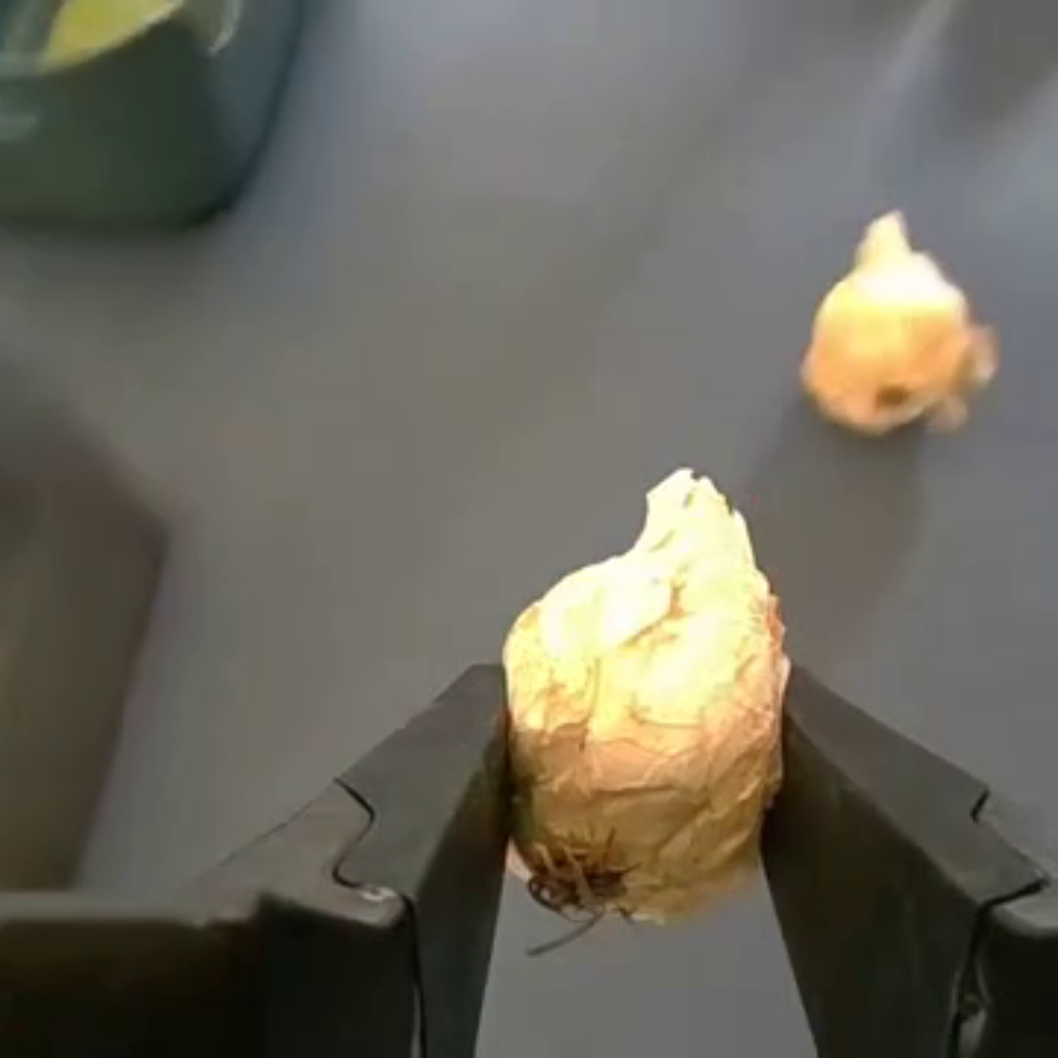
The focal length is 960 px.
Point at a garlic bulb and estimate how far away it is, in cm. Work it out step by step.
Location: (648, 662)
Opposite edges: (509, 705), (782, 688)
Apparent size = √((782 − 509)² + (705 − 688)²) = 274 px
Actual size ≈ 2.7 cm
Distance from the camera = focal length × actual size ÷ apparent size = 960 × 2.7 ÷ 274 = 9.5 cm
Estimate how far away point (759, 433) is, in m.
0.27
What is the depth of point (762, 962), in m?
0.22
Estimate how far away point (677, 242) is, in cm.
29.7
